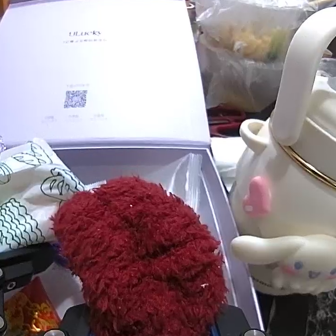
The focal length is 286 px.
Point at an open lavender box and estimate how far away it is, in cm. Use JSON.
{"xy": [220, 206], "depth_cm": 19.7}
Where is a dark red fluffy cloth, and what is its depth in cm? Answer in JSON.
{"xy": [146, 261], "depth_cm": 8.6}
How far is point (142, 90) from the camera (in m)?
0.231
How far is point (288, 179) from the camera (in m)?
0.132
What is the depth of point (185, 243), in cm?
8.8
